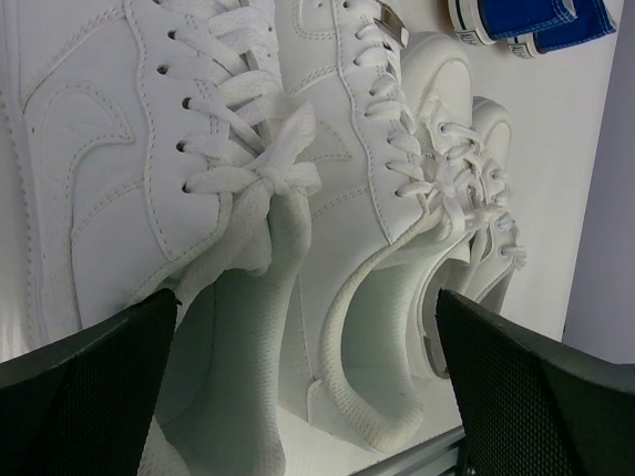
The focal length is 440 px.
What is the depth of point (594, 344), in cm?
74.2
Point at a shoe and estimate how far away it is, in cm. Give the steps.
Position in the image: (491, 11)
Endpoints: (450, 13), (575, 13)
Apparent size = 575 - 450 = 125 px
Real size ≈ 8.6 cm
Depth = focal length × real size / apparent size = 440 × 8.6 / 125 = 30.3 cm
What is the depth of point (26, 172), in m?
0.17
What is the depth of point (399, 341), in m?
0.21
